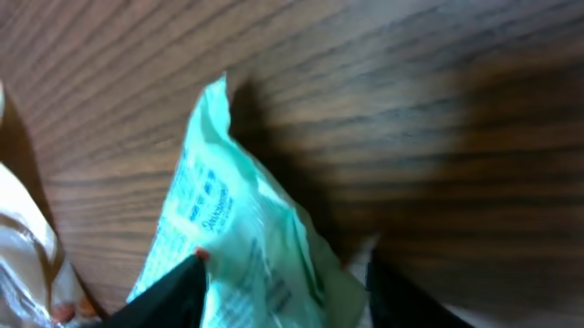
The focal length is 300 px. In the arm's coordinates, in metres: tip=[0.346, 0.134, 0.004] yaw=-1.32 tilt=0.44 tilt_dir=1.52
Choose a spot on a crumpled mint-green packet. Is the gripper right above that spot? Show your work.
Crumpled mint-green packet: pixel (228, 219)
Spot straight below the gripper: (288, 271)
Error right in the picture ≈ -0.017 m
Error up in the picture ≈ 0.019 m
Picture right, in the arm's axes = (cos(yaw), sin(yaw)) = (cos(-1.32), sin(-1.32)) = (0.248, -0.969)
Picture up, in the arm's axes = (-sin(yaw), cos(yaw)) = (0.969, 0.248)
Move = error right · picture right + error up · picture up = -0.017 · (0.248, -0.969) + 0.019 · (0.969, 0.248) = (0.014, 0.021) m
Target = tip + move = (0.346, 0.134) + (0.014, 0.021) = (0.360, 0.155) m
Length of the move = √(0.014² + 0.021²) = 0.025 m
Lined up (within 0.02 m)? 0.025 ≥ 0.02, so no
